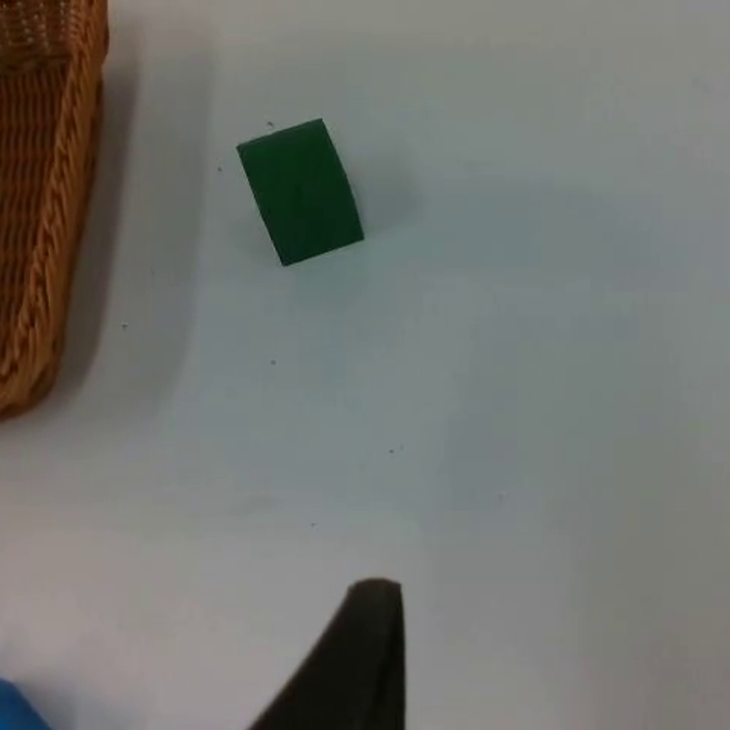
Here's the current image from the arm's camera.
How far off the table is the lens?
It's 427mm up.

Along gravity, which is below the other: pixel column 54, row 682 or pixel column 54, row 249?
It's pixel column 54, row 682.

